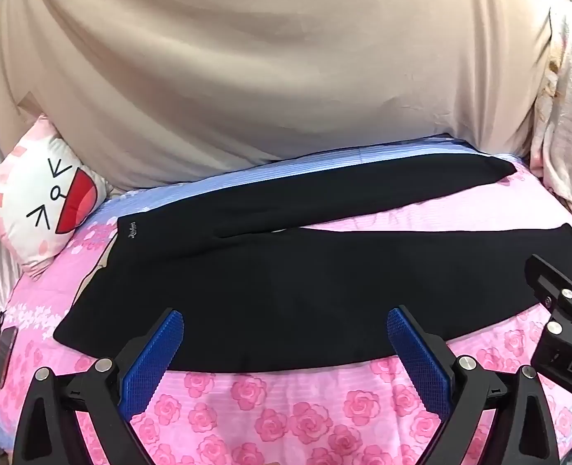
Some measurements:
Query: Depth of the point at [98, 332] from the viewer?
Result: 0.26 m
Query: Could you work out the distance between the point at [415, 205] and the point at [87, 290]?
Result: 0.58 m
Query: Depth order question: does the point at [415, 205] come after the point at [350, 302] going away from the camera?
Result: yes
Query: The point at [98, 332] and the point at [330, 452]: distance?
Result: 0.32 m
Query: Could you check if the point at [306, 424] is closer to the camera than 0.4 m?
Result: yes
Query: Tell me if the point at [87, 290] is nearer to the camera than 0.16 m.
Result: no
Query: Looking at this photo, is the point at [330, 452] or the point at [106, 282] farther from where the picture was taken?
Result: the point at [106, 282]
